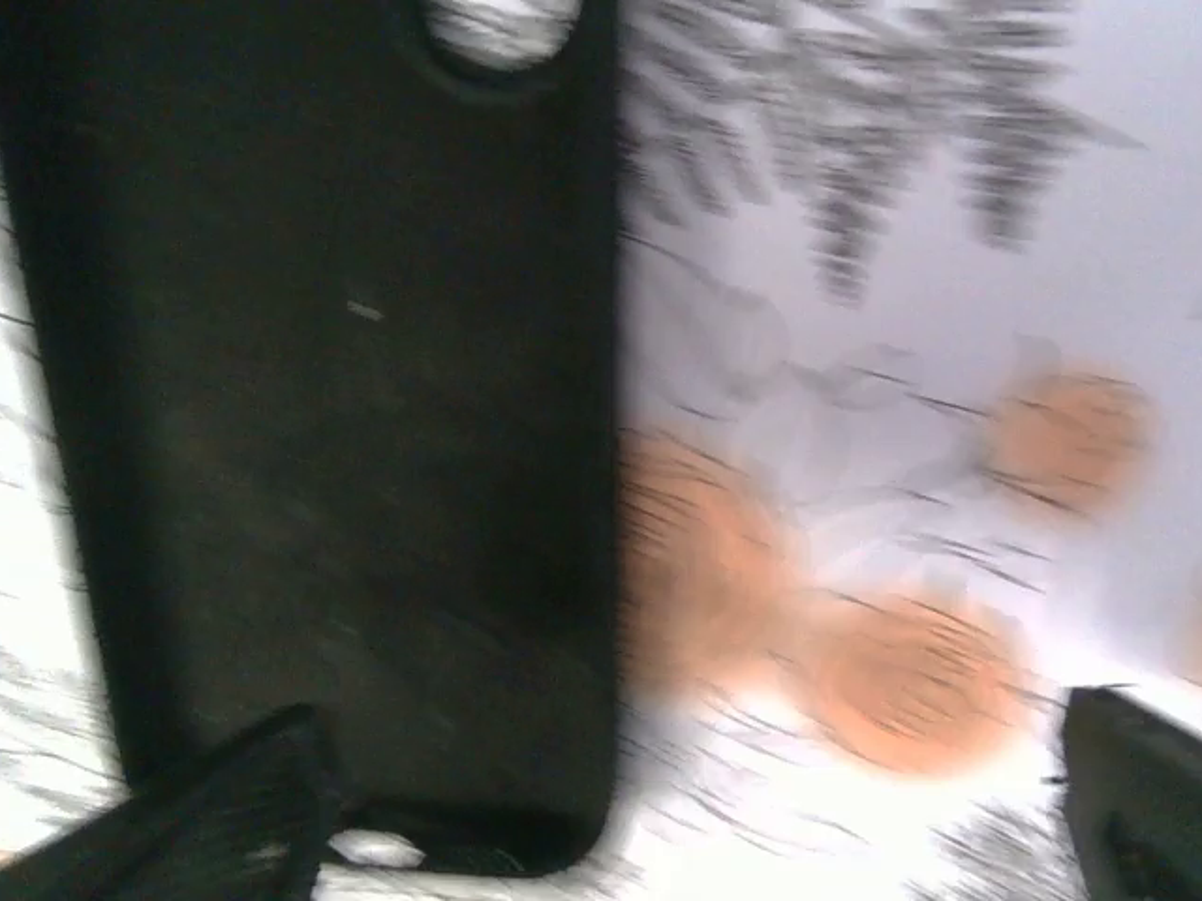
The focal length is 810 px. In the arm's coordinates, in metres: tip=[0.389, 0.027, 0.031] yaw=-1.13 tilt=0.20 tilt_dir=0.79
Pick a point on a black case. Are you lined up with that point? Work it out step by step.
Black case: pixel (312, 201)
Going straight down, the gripper lands at: (717, 650)
Offset right in the picture ≈ -0.051 m
Offset up in the picture ≈ 0.064 m
Picture right, in the arm's axes = (cos(yaw), sin(yaw)) = (cos(-1.13), sin(-1.13)) = (0.427, -0.904)
Picture up, in the arm's axes = (-sin(yaw), cos(yaw)) = (0.904, 0.427)
Move = offset right · picture right + offset up · picture up = -0.051 · (0.427, -0.904) + 0.064 · (0.904, 0.427) = (0.036, 0.073) m
New position = tip + move = (0.389, 0.027) + (0.036, 0.073) = (0.425, 0.100) m
Length of the move = √(0.036² + 0.073²) = 0.081 m
Lined up (within 0.02 m)? 0.081 ≥ 0.02, so no
